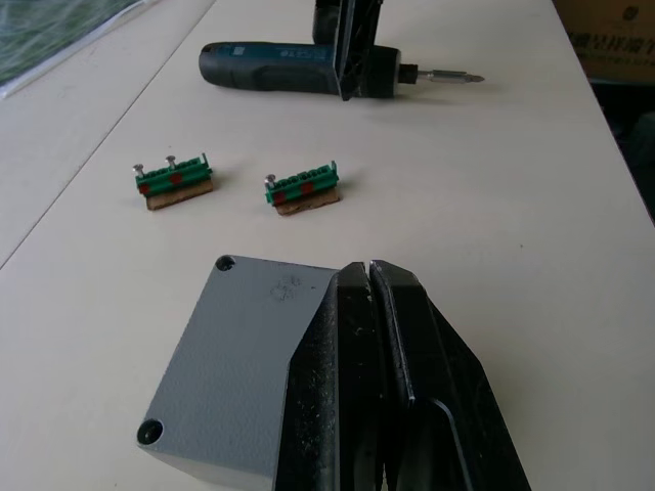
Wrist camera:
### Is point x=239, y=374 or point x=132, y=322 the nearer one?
Point x=239, y=374.

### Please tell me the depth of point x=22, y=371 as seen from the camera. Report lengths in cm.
About 20.2 centimeters.

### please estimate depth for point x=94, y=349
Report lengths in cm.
About 20.9 centimeters.

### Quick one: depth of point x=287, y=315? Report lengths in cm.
About 14.9 centimeters.

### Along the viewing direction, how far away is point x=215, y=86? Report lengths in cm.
About 36.2 centimeters.

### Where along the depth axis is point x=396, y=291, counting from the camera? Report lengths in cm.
About 7.5 centimeters.

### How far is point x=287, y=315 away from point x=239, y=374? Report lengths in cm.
About 2.7 centimeters.

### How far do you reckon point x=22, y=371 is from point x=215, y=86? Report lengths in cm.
About 26.8 centimeters.

